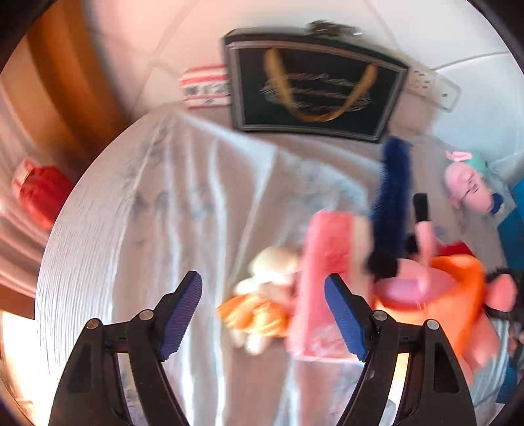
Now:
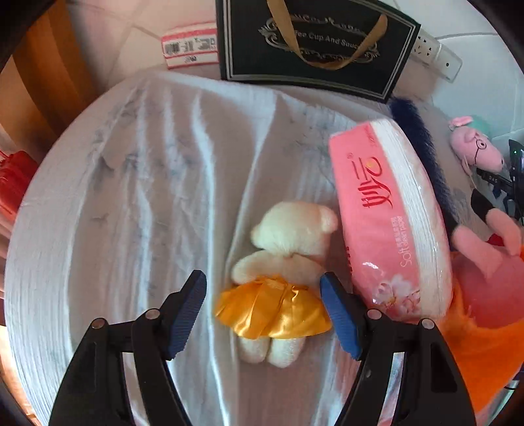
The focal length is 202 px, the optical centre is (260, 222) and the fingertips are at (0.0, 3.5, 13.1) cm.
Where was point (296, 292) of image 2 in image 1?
[268, 305]
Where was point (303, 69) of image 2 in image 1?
[300, 121]
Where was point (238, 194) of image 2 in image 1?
[238, 236]
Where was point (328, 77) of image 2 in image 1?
[322, 125]
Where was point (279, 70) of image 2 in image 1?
[281, 121]
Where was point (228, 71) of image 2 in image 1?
[239, 122]
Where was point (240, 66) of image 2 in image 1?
[249, 116]
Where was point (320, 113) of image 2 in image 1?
[309, 166]
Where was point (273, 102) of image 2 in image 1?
[271, 158]
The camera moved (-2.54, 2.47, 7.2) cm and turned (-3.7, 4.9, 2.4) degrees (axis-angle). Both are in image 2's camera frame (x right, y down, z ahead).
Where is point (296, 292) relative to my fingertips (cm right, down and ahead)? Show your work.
Same point in image 1: (268, 305)
Lens distortion: small
Without the rotation = (268, 305) rotated by (3.7, -4.9, -2.4) degrees = (254, 290)
Parallax in x = 254 - 296 = -42 px
Pixels from centre = 254 - 260 = -6 px
Depth = (focal length * move right - pixels from centre * move ahead) / parallax = (202 * (-2.54) - (-6) * 7.2) / (-42) = (-513.08 - (-43.2)) / (-42) = -469.88 / (-42) = 11.2 cm
Right of the camera ≈ 2.1 cm
Down from the camera ≈ 4.1 cm
From the fingertips = (right, down, depth) - fingertips = (2.1, 4.1, 11.2) - (0.0, 3.5, 13.1) = (2.1, 0.6, -1.9) cm
Between the fingers? maybe
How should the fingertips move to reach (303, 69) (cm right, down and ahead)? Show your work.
Same point in image 1: (300, 121)
Lens distortion: too large to triangulate
Depth ≈ 20.8 cm
Right of the camera ≈ 5.7 cm
Down from the camera ≈ -20.4 cm
From the fingertips = (right, down, depth) - fingertips = (5.7, -20.4, 20.8) - (0.0, 3.5, 13.1) = (5.7, -23.9, 7.7) cm
Between the fingers? no
